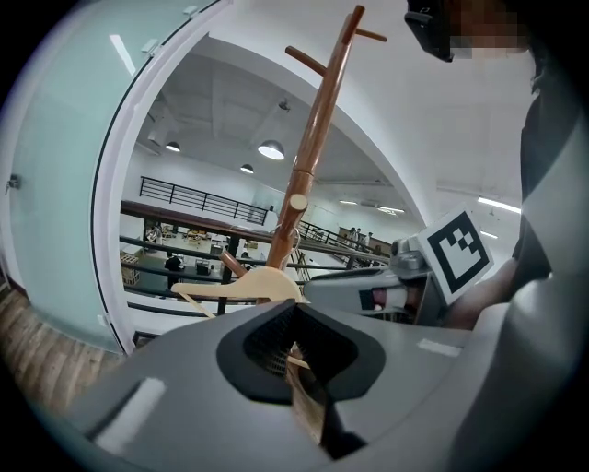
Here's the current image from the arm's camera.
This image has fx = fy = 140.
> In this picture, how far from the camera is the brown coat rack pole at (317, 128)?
0.17 m
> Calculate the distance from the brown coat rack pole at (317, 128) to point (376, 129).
1.72 m
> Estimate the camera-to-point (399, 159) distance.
1.58 m
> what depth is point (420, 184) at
2.27 m
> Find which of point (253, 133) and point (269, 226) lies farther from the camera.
point (269, 226)
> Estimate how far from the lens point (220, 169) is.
5.40 m
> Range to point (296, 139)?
3.99 m
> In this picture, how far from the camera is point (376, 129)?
1.21 m
